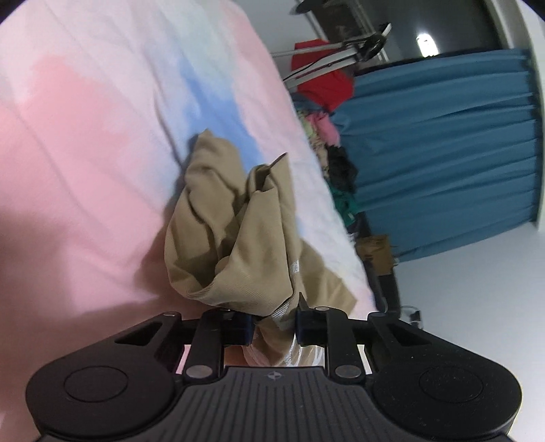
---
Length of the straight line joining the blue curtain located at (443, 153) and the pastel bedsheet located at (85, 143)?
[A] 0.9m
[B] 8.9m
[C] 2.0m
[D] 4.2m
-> [C]
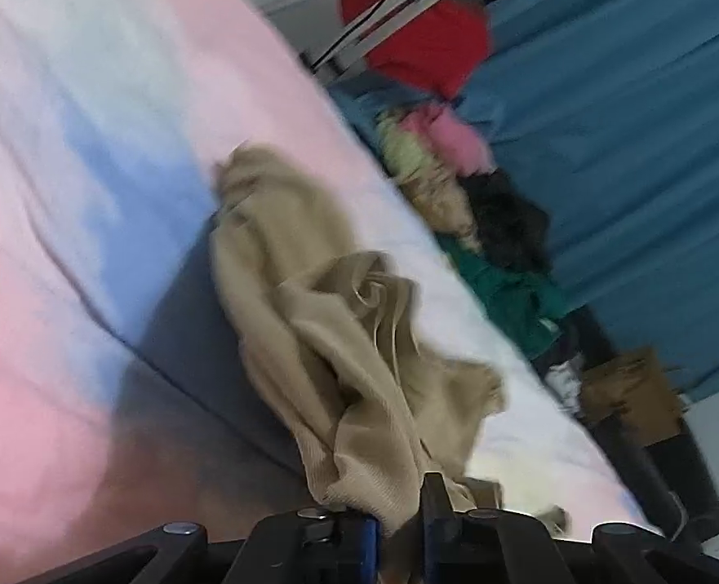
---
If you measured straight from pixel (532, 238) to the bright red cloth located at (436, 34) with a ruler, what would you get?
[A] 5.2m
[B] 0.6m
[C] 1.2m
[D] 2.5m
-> [B]
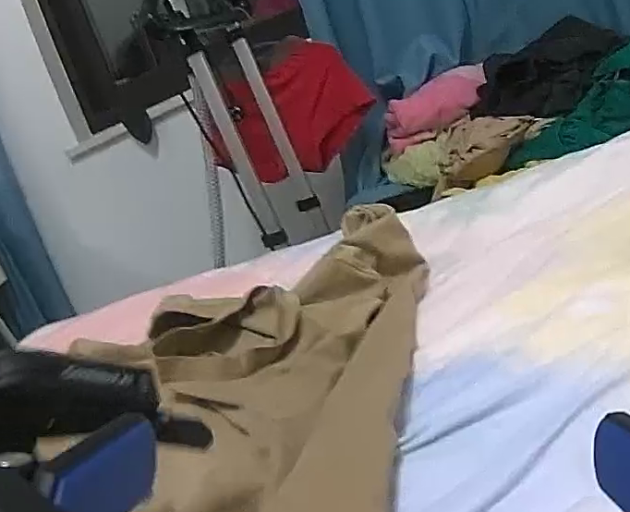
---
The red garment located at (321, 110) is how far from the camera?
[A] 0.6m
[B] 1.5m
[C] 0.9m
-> [B]
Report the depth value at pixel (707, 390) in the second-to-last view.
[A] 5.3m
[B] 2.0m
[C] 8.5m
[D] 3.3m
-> [B]
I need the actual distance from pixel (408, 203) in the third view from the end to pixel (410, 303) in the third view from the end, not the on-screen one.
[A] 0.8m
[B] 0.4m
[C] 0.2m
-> [A]
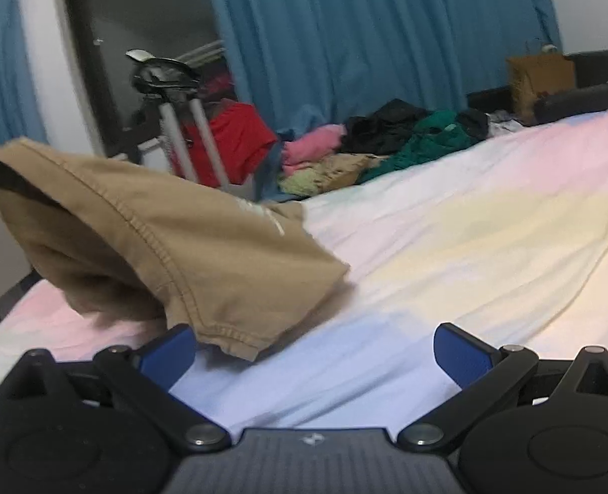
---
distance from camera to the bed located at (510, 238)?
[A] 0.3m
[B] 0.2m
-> [A]
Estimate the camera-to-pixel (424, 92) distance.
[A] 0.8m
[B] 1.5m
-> [B]
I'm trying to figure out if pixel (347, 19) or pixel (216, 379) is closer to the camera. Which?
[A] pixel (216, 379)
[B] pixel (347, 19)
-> [A]
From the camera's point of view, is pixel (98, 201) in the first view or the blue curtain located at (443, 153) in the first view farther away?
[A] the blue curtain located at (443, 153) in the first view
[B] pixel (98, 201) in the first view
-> [A]
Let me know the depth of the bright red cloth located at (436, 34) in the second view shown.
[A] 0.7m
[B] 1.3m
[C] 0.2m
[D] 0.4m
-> [B]
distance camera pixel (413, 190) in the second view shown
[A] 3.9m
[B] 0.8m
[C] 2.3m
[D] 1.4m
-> [D]
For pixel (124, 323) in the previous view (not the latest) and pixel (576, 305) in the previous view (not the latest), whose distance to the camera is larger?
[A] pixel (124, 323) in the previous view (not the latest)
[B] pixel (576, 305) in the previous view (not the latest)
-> [A]
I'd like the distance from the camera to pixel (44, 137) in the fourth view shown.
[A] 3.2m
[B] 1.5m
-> [B]
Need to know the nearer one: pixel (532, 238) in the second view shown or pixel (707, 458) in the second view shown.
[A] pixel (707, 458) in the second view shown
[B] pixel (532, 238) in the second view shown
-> [B]
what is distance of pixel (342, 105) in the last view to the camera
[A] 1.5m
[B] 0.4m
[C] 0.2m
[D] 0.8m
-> [A]
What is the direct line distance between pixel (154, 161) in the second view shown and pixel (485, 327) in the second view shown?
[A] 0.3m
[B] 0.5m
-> [B]
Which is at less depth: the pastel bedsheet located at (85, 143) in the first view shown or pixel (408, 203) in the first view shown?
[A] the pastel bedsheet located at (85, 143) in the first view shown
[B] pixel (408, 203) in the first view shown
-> [A]
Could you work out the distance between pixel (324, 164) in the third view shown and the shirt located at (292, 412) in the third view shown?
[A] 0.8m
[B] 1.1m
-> [B]
